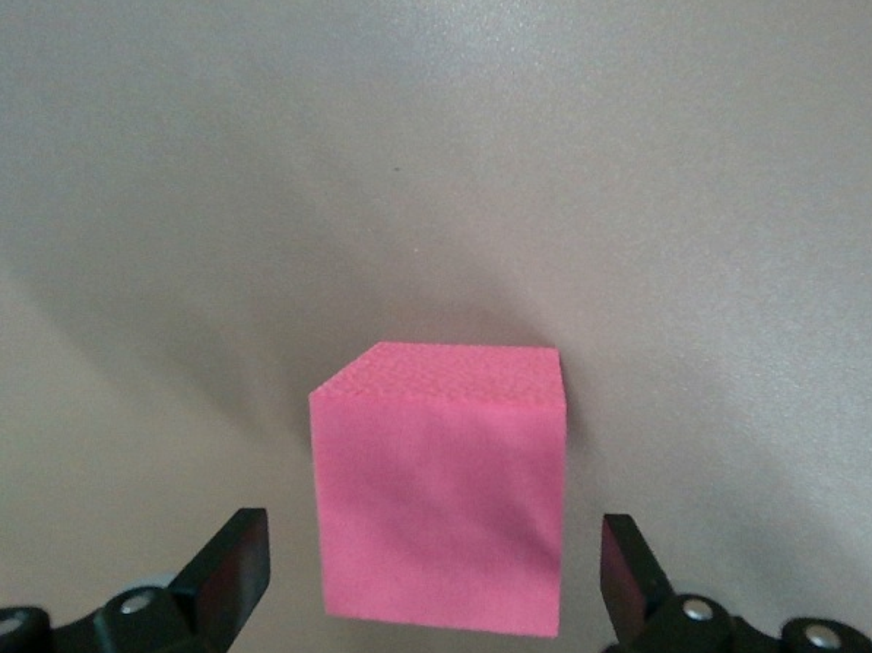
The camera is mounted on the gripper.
I'm the arm. In my wrist camera, how far is the pink block seen at (440,438) above or below where I'm pointing? In inches, please. Return JSON. Use signs: + is down.

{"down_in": -1.6}

